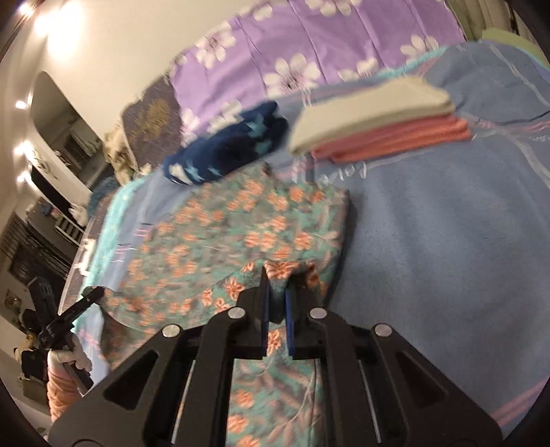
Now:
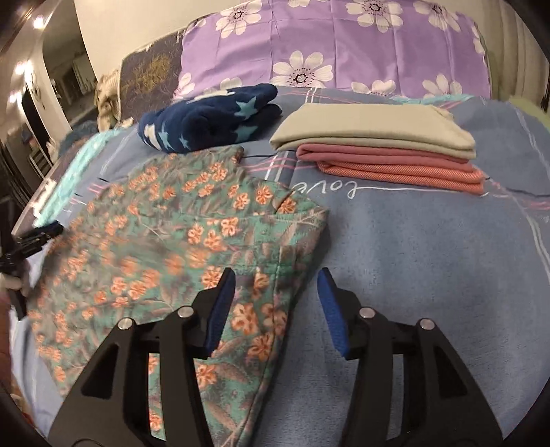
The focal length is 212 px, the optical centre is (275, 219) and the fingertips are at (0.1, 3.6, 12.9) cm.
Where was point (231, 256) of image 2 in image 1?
[288, 245]
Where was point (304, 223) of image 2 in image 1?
[333, 204]
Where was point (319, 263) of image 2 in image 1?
[353, 232]
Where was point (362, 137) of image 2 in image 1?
[359, 125]
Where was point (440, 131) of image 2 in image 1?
[419, 97]
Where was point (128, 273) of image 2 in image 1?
[207, 287]
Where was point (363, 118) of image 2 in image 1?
[355, 107]
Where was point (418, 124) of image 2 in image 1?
[399, 100]
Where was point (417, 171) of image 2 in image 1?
[410, 138]
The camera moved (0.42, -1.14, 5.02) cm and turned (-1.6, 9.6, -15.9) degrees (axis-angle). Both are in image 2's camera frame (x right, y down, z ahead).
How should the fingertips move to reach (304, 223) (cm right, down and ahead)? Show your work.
In image 1: (333, 204)
Lens distortion: small
Without the rotation = (333, 204) rotated by (1.6, -9.6, 15.9) degrees = (299, 210)
Disparity in y = 210 - 223 = -13 px
Pixels from centre = 210 - 219 = -9 px
Depth = (focal length * move down - pixels from centre * move ahead) / disparity = (212 * (-1.14) - (-9) * 5.02) / (-13) = (-241.68 - (-45.18)) / (-13) = -196.5 / (-13) = 15.1 cm
Right of the camera = (x - centre x) * depth / focal length = (304 - 275) * 15.1 / 212 = 2.1 cm
Down from the camera = (y - centre y) * depth / focal length = (223 - 219) * 15.1 / 212 = 0.3 cm
From the fingertips = (right, down, depth) - fingertips = (2.1, 0.3, 15.1) - (0.1, 3.6, 12.9) = (2.0, -3.3, 2.2) cm
Is that point where the fingertips would close? no
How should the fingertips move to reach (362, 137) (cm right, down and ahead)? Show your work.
In image 1: (359, 125)
Lens distortion: too large to triangulate
Depth by eye ≈ 17.2 cm
Right of the camera ≈ 8.0 cm
Down from the camera ≈ -7.5 cm
From the fingertips = (right, down, depth) - fingertips = (8.0, -7.5, 17.2) - (0.1, 3.6, 12.9) = (7.9, -11.1, 4.3) cm
Is that point where the fingertips would close? no
